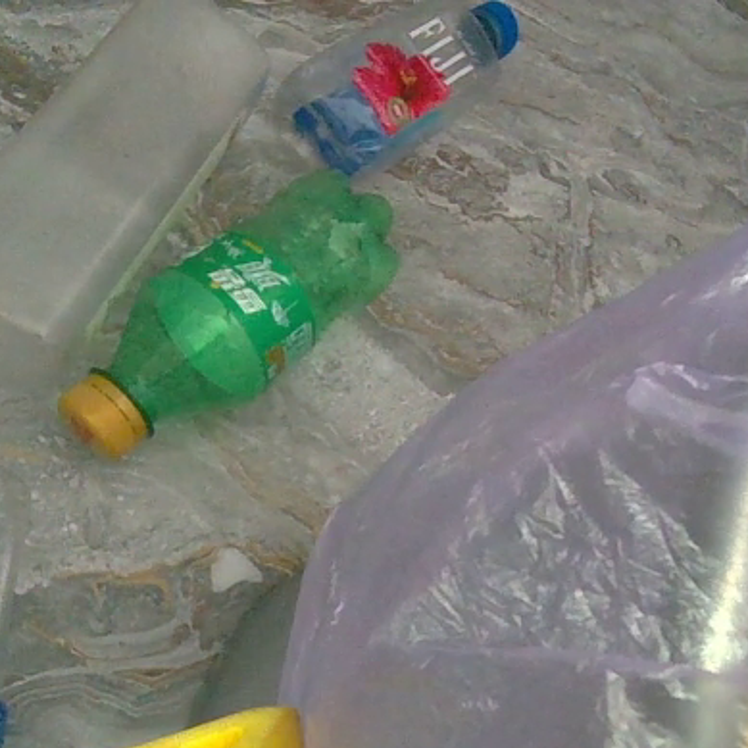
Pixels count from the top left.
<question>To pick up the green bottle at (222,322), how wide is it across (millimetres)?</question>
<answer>The breadth of the green bottle at (222,322) is about 55 mm.</answer>
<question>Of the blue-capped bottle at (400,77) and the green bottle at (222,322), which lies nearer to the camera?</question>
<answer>Of the blue-capped bottle at (400,77) and the green bottle at (222,322), nearest the camera position is the green bottle.</answer>
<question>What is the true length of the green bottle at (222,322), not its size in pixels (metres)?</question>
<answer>Taking its longest dimension, the green bottle at (222,322) measures about 0.16 m.</answer>
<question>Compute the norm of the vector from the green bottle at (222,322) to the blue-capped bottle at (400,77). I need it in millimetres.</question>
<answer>A straight line from the green bottle at (222,322) to the blue-capped bottle at (400,77) would be 165 mm long.</answer>
